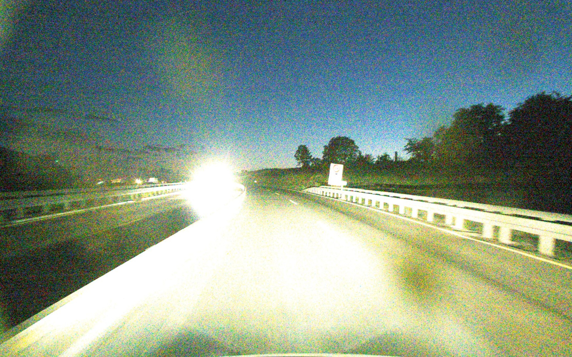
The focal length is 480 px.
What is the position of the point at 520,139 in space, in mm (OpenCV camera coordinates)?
(35271, -5324, 73869)

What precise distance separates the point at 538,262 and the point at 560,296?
2.89 m

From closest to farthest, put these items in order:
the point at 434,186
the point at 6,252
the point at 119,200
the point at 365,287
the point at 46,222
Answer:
the point at 365,287 → the point at 6,252 → the point at 46,222 → the point at 119,200 → the point at 434,186

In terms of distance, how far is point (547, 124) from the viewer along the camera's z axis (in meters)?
69.7

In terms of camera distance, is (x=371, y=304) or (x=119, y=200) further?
(x=119, y=200)

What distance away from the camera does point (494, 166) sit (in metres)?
58.7

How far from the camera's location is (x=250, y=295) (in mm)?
6356

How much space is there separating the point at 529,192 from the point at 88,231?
46449mm

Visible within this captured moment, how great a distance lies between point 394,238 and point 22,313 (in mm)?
9363

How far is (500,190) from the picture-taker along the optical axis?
45.7m

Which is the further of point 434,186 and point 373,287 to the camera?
point 434,186

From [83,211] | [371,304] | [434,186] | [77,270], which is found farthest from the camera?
[434,186]

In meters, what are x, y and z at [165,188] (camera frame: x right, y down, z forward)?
(-10.86, 1.04, 41.65)

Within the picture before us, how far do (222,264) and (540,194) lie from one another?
47.7 meters

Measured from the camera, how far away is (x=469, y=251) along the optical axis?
1064cm

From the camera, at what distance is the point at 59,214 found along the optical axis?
1872 cm

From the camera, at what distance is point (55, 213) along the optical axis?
19.5m

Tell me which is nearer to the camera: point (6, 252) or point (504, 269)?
point (504, 269)

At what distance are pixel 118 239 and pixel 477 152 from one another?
75861 millimetres

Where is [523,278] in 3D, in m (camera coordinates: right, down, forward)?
(3.72, 1.57, 7.67)

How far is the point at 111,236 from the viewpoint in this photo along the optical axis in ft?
41.5

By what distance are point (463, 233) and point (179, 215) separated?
36.5 ft

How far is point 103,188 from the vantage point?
2569 cm
